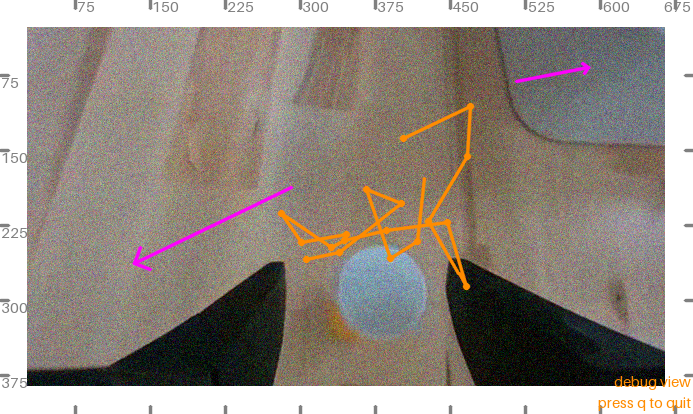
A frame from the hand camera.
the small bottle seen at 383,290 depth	11.7 cm
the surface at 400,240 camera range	18.6 cm
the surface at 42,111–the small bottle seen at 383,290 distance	18.2 cm
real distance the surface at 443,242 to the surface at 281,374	9.1 cm
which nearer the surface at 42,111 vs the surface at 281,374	The surface at 281,374
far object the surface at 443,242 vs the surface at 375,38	The surface at 375,38
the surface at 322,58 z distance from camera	21.8 cm
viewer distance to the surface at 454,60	23.0 cm
